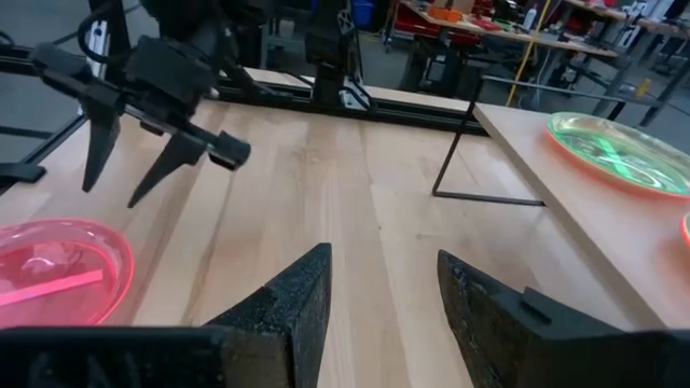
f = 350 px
Could you figure out which of pixel 451,286 and pixel 399,342 is farther away?
[A] pixel 451,286
[B] pixel 399,342
[B]
Could you figure out which of pixel 454,268 and pixel 601,290 is farther away?
[A] pixel 454,268
[B] pixel 601,290
[B]
Could you figure out which of pixel 166,107 and pixel 272,191 is farther away?
[A] pixel 272,191
[B] pixel 166,107
[A]
I need the actual distance from pixel 451,286 to pixel 399,342, not the on-screen one.
[A] 0.25 metres
[B] 0.39 metres
[A]
Tell me the distance from the viewpoint to pixel 670,342.
[A] 0.04 metres
[B] 0.08 metres
[A]
From pixel 272,191, how far is pixel 670,342?
[A] 0.21 metres
[B] 0.43 metres
[B]
